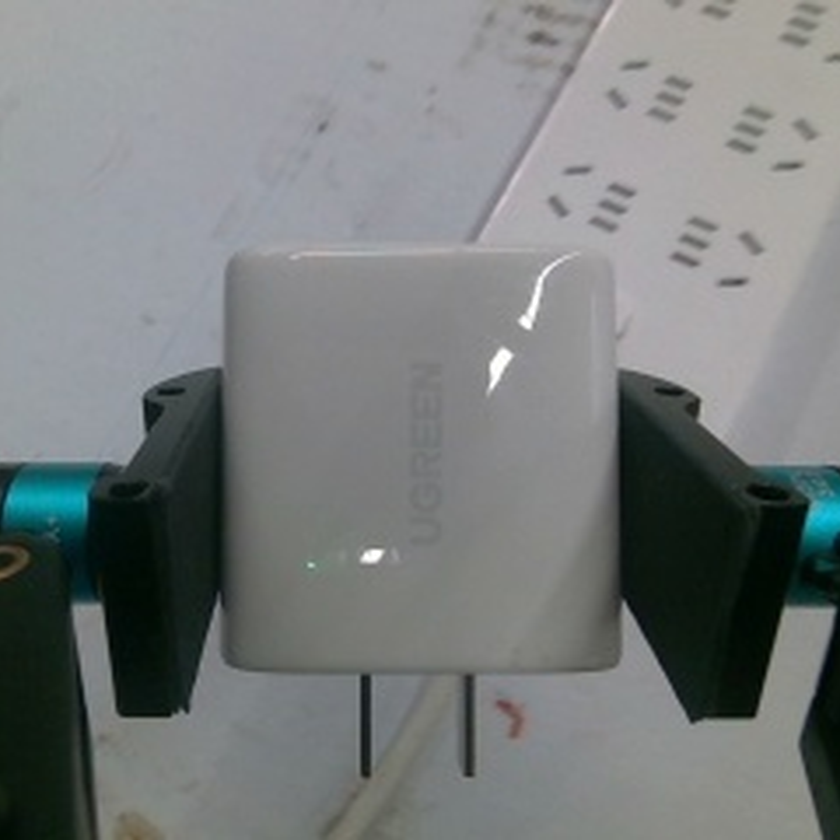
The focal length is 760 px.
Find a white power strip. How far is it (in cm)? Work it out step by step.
Position in the image: (691, 159)
Edge pixels: (566, 92), (824, 216)
Apparent size = √((824 - 566)² + (216 - 92)²) = 286 px
Actual size ≈ 8.4 cm
Distance from the camera = focal length · actual size / apparent size = 760 · 8.4 / 286 = 22.3 cm
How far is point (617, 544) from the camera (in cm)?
9.5
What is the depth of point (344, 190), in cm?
26.8
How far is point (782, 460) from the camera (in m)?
0.227
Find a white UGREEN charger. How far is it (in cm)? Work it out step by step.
Position in the image: (421, 355)
Edge pixels: (421, 246), (421, 670)
Apparent size = 670 - 246 = 424 px
Actual size ≈ 5.2 cm
Distance from the camera = focal length · actual size / apparent size = 760 · 5.2 / 424 = 9.3 cm
